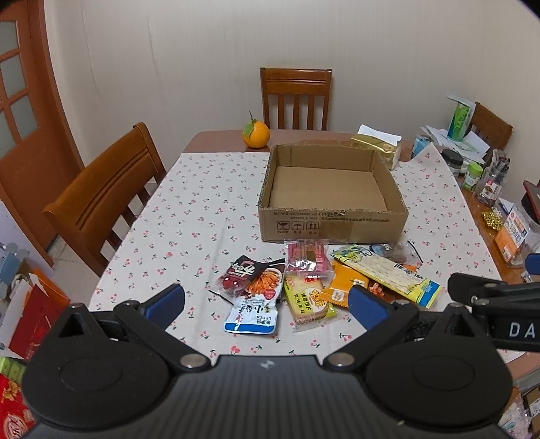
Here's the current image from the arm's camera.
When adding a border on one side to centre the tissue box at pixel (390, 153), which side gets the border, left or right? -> right
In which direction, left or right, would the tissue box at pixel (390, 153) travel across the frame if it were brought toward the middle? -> left
